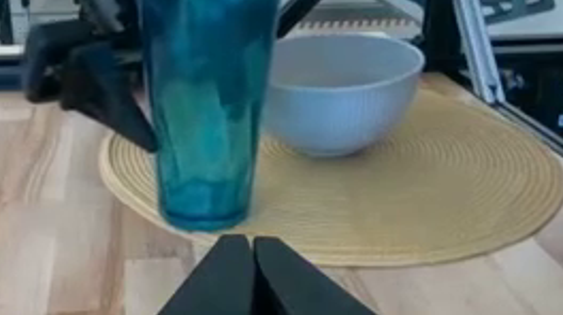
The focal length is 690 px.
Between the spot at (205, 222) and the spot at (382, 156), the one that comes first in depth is the spot at (205, 222).
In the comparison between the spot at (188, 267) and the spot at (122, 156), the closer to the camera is the spot at (188, 267).
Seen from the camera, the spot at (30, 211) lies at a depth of 48.4 cm.
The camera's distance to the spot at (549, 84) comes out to 82.7 cm.
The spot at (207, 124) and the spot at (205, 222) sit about 7.3 cm from each other.
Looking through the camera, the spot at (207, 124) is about 44.3 cm away.
